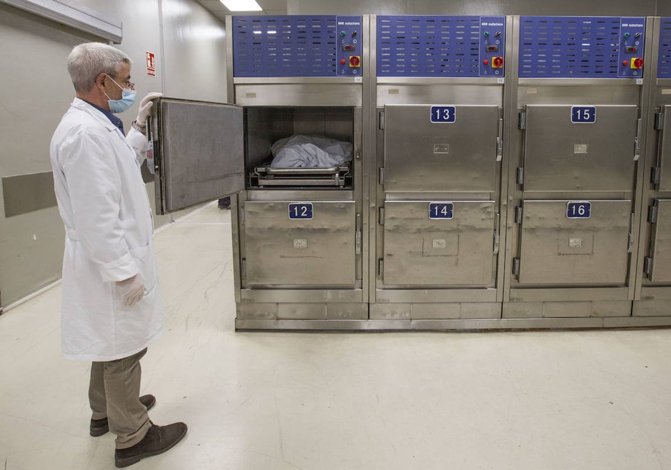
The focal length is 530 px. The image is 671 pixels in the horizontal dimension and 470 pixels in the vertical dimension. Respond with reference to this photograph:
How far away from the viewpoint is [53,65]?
4.22 metres

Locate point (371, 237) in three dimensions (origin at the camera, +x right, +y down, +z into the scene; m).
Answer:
(0.22, 0.02, 3.23)

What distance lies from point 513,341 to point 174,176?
7.30 ft

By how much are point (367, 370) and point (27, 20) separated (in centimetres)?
346

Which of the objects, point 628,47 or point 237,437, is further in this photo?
point 628,47

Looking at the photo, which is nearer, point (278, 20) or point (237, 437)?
point (237, 437)

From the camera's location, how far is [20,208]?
12.6 feet

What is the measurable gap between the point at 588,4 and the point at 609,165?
79.5 inches

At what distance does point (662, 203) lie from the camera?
3.21 meters

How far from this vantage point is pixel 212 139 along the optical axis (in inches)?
92.3

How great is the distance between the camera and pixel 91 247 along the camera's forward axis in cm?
176

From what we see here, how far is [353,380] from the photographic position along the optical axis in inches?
106

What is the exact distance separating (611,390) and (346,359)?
1.33 m

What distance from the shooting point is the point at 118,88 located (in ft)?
6.27

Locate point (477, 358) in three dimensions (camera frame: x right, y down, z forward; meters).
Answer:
(0.79, 0.68, 2.94)

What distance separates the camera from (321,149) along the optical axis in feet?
11.3

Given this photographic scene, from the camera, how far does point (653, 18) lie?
308cm

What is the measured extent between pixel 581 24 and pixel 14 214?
154 inches

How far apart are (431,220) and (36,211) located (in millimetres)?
2966

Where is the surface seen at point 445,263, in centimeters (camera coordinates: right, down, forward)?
(67, 18, 323)

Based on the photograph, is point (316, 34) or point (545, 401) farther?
point (316, 34)
